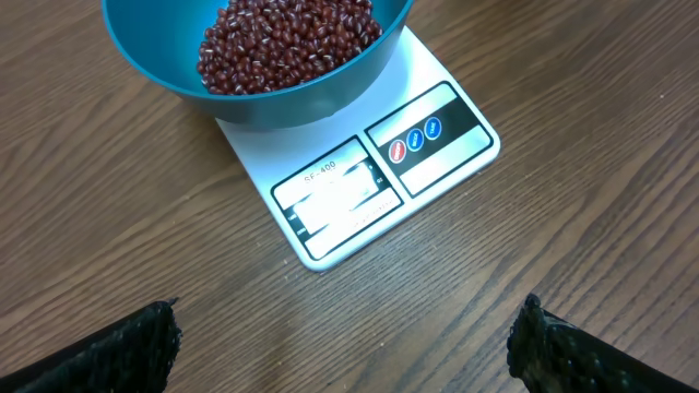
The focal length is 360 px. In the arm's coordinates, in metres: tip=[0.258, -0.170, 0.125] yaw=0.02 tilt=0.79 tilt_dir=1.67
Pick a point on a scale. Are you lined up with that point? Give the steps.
Scale: pixel (384, 179)
Spot straight below the gripper: (366, 322)
Offset right in the picture ≈ 0.014 m
Offset up in the picture ≈ 0.088 m
Picture right, in the arm's axes = (cos(yaw), sin(yaw)) = (cos(0.02), sin(0.02)) = (1.000, 0.020)
Picture up, in the arm's axes = (-sin(yaw), cos(yaw)) = (-0.020, 1.000)
Move = offset right × picture right + offset up × picture up = 0.014 × (1.000, 0.020) + 0.088 × (-0.020, 1.000) = (0.012, 0.088) m
Target = tip + move = (0.258, -0.170) + (0.012, 0.088) = (0.270, -0.082) m
Distance to move = √(0.012² + 0.088²) = 0.089 m
Lined up (within 0.02 m)? 0.089 ≥ 0.02, so no
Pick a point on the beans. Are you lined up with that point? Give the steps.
Beans: pixel (291, 40)
Spot straight below the gripper: (366, 322)
Offset right in the picture ≈ -0.044 m
Offset up in the picture ≈ 0.167 m
Picture right, in the arm's axes = (cos(yaw), sin(yaw)) = (cos(0.02), sin(0.02)) = (1.000, 0.020)
Picture up, in the arm's axes = (-sin(yaw), cos(yaw)) = (-0.020, 1.000)
Move = offset right × picture right + offset up × picture up = -0.044 × (1.000, 0.020) + 0.167 × (-0.020, 1.000) = (-0.047, 0.166) m
Target = tip + move = (0.258, -0.170) + (-0.047, 0.166) = (0.211, -0.004) m
Distance to move = √((-0.047)² + 0.166²) = 0.173 m
Lined up (within 0.02 m)? 0.173 ≥ 0.02, so no
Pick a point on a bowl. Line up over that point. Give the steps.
Bowl: pixel (277, 98)
Spot straight below the gripper: (366, 322)
Offset right in the picture ≈ -0.034 m
Offset up in the picture ≈ 0.094 m
Picture right, in the arm's axes = (cos(yaw), sin(yaw)) = (cos(0.02), sin(0.02)) = (1.000, 0.020)
Picture up, in the arm's axes = (-sin(yaw), cos(yaw)) = (-0.020, 1.000)
Move = offset right × picture right + offset up × picture up = -0.034 × (1.000, 0.020) + 0.094 × (-0.020, 1.000) = (-0.036, 0.093) m
Target = tip + move = (0.258, -0.170) + (-0.036, 0.093) = (0.222, -0.077) m
Distance to move = √((-0.036)² + 0.093²) = 0.100 m
Lined up to begin with (within 0.02 m)? 0.100 ≥ 0.02, so no
